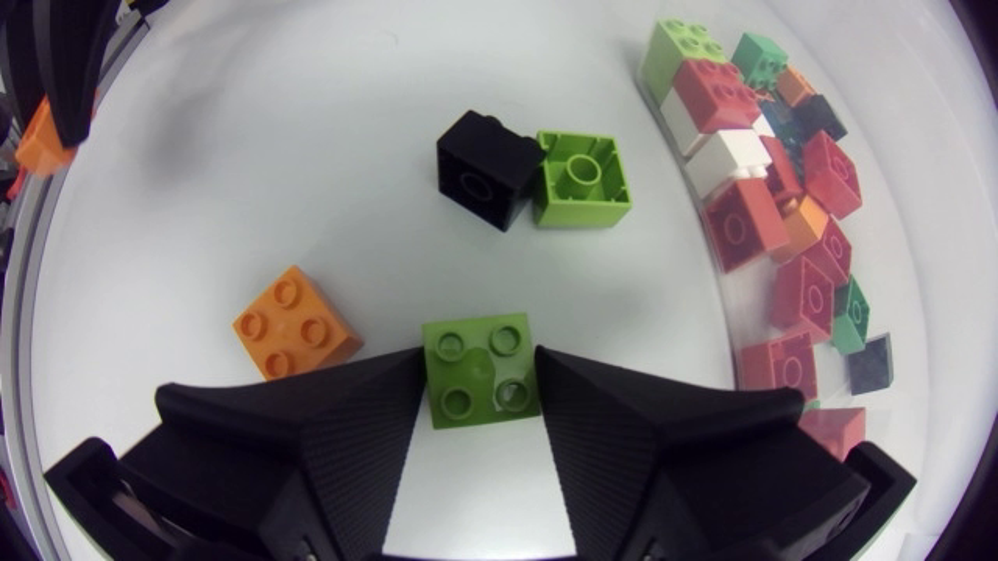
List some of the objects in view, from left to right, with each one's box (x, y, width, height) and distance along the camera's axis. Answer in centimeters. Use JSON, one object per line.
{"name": "orange toy brick", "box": [234, 266, 129, 114], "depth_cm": 9.6}
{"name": "black toy brick", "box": [437, 111, 107, 121], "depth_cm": 10.6}
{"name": "red toy brick", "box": [674, 59, 87, 75], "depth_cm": 11.1}
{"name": "white toy brick", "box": [686, 129, 86, 70], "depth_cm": 11.4}
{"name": "red toy brick", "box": [703, 178, 86, 95], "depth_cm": 11.0}
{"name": "red toy brick", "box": [759, 136, 44, 70], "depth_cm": 8.5}

